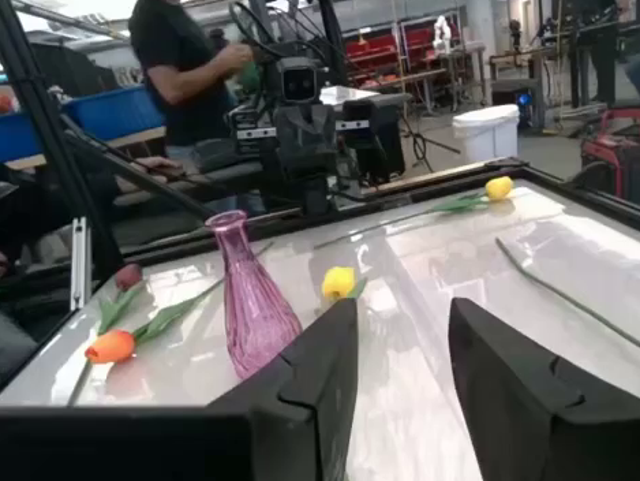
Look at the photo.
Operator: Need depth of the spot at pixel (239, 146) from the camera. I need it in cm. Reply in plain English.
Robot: 56.4 cm from the camera.
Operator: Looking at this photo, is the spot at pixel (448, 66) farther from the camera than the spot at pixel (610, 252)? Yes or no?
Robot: Yes
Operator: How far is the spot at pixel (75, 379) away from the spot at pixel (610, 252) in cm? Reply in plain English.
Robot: Close to 58.5 cm.
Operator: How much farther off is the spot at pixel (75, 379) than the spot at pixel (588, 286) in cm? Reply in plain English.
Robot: My estimate is 8.3 cm.
